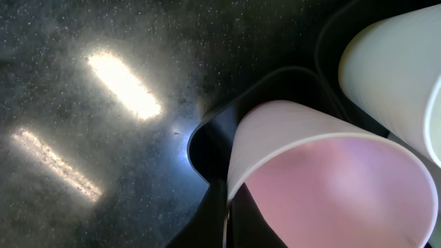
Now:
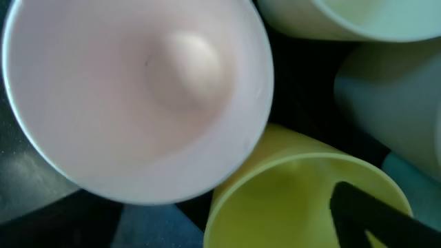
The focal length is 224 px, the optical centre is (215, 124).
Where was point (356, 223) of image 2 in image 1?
on the gripper
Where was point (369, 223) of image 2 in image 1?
on the gripper
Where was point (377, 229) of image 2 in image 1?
on the gripper
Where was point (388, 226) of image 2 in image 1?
on the gripper
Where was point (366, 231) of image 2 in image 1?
on the gripper
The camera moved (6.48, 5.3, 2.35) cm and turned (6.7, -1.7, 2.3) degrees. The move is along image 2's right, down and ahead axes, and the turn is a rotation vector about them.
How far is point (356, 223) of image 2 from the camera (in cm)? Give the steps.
Same point in image 1: it moves with the camera, so can't triangulate
Estimated depth ~ 8.2 cm
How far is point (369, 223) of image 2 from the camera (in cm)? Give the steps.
Same point in image 1: it moves with the camera, so can't triangulate
Estimated depth ~ 7.4 cm
